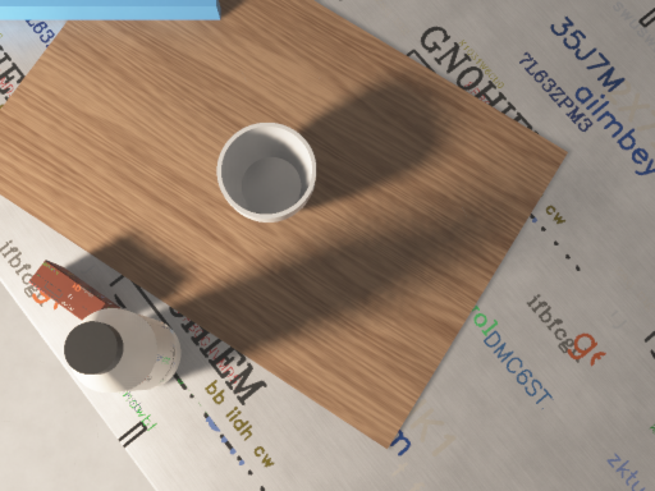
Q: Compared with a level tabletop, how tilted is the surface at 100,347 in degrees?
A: Roughly 0°.
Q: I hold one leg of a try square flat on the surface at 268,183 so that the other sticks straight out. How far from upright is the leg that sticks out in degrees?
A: Roughly 0°.
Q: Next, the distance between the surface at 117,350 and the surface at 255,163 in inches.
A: Roughly 8 inches.
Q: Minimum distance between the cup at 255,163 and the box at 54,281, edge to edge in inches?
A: Roughly 4 inches.
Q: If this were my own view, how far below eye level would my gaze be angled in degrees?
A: Roughly 80°.
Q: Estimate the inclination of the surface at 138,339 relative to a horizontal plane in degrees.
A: Roughly 63°.
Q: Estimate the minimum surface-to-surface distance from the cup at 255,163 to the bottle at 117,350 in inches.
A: Roughly 4 inches.
